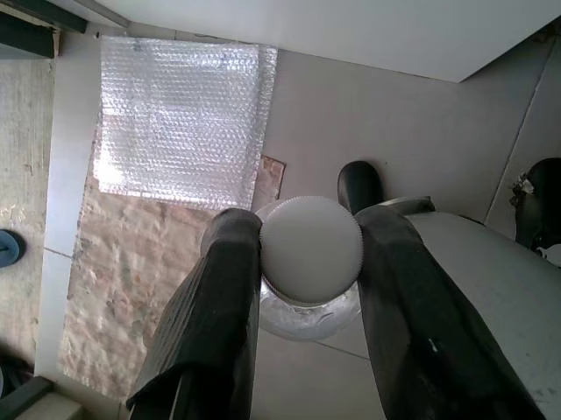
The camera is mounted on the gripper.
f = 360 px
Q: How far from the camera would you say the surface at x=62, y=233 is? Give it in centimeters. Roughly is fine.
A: 77 centimeters
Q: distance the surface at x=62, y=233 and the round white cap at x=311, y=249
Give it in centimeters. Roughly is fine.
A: 84 centimeters
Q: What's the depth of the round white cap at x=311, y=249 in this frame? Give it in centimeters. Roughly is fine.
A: 9 centimeters
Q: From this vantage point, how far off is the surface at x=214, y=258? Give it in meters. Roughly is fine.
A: 0.07 meters
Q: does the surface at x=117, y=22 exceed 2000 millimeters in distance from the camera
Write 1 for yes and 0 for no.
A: 0
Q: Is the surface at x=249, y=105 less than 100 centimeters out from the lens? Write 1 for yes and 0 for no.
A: 1
